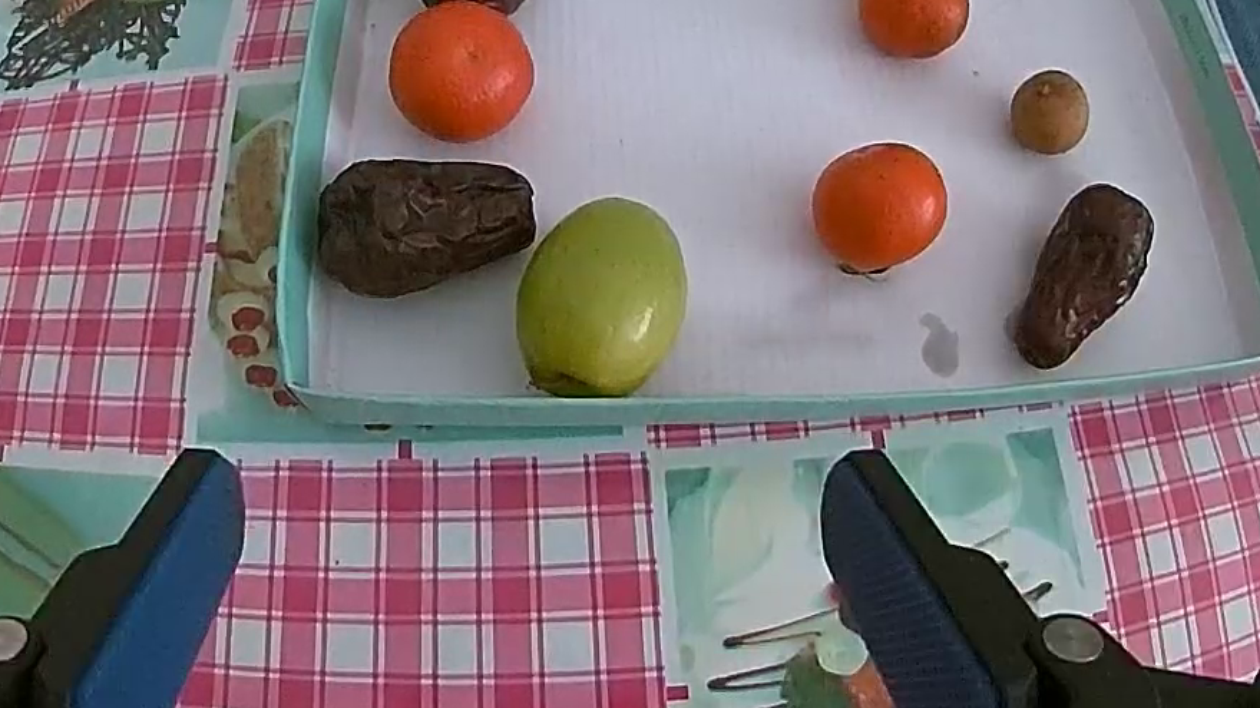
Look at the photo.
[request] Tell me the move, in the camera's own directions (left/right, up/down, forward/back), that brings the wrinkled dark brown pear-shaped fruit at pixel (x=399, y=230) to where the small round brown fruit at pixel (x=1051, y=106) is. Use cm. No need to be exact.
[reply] 19 centimetres right, then 4 centimetres up, then 2 centimetres forward.
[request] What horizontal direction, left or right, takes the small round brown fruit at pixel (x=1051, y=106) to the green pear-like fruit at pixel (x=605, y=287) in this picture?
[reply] Left.
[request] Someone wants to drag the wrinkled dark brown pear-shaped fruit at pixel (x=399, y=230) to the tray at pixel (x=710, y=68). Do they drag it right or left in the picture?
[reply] Right.
